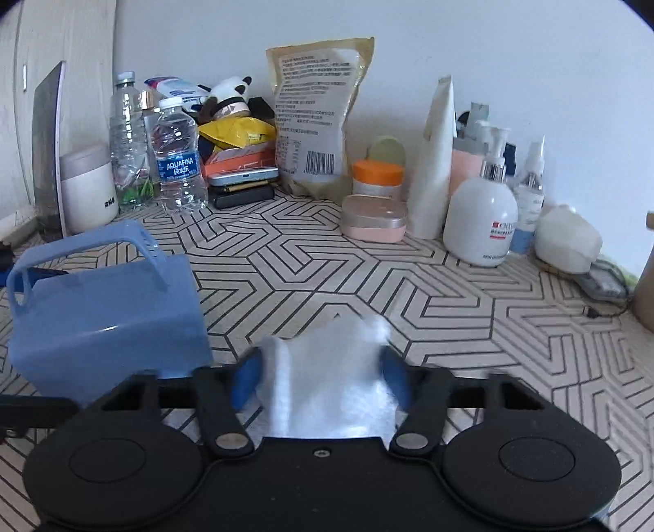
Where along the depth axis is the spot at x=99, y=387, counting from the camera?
Somewhere near 0.118 metres.
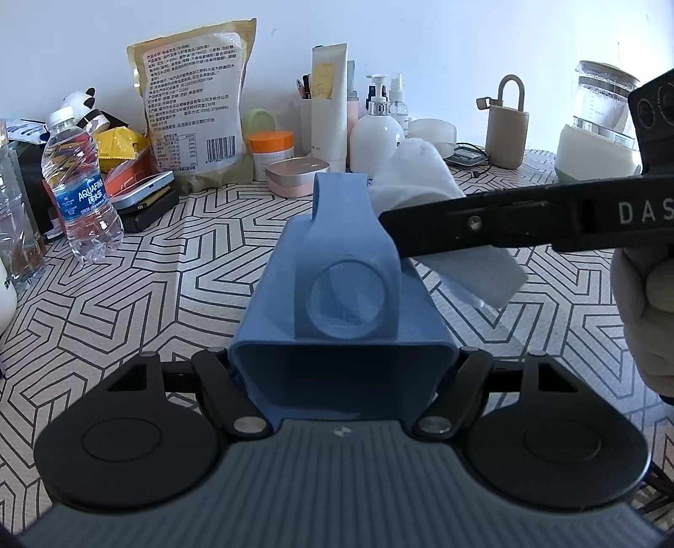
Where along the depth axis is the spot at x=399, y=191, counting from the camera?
Somewhere near 0.121 metres.
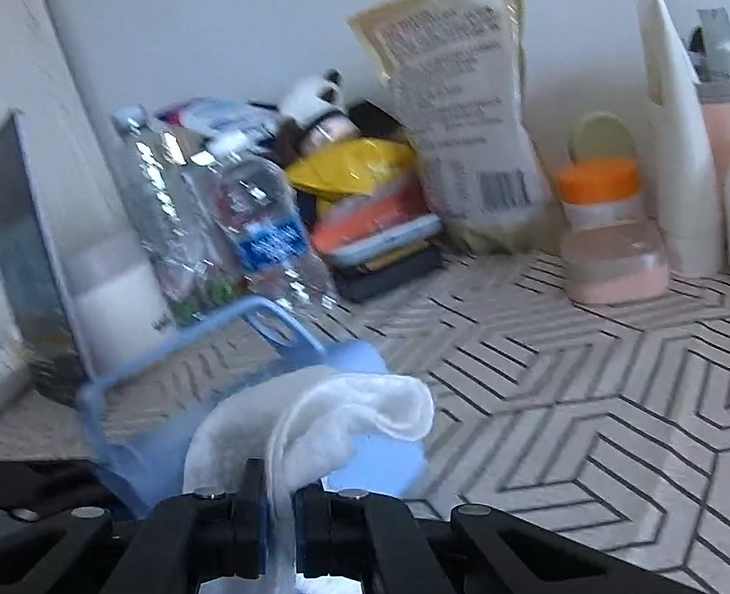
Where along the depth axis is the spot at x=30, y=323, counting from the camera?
Somewhere near 0.431 metres.
